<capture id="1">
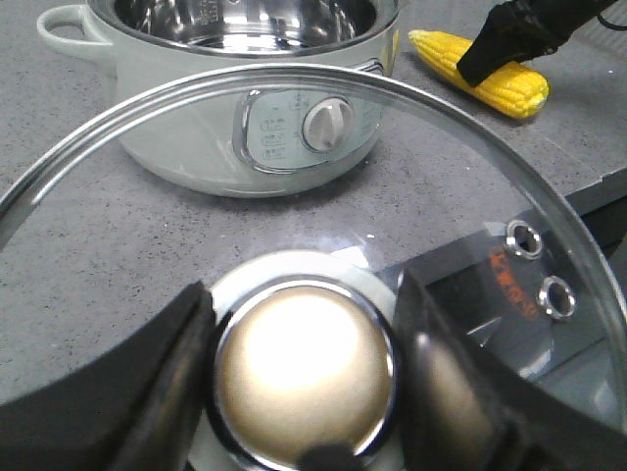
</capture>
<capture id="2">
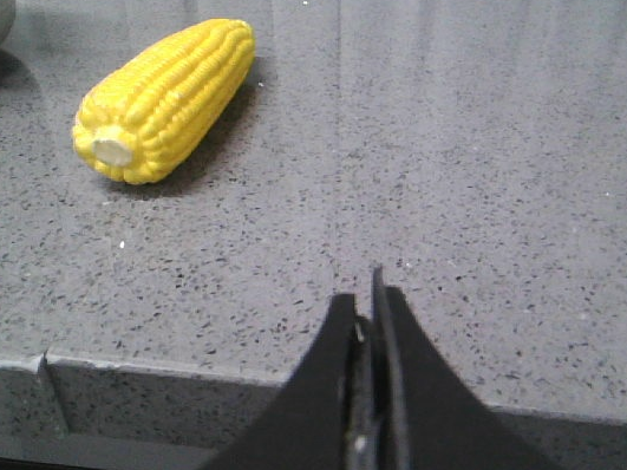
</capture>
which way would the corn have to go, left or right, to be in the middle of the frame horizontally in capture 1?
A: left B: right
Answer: A
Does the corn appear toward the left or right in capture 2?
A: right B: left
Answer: B
